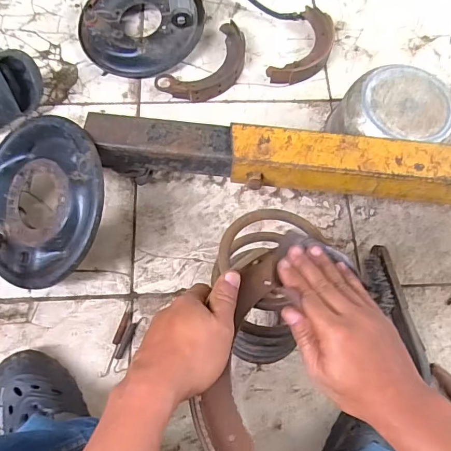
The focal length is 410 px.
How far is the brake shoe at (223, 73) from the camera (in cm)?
87.7
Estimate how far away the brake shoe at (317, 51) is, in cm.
90.6
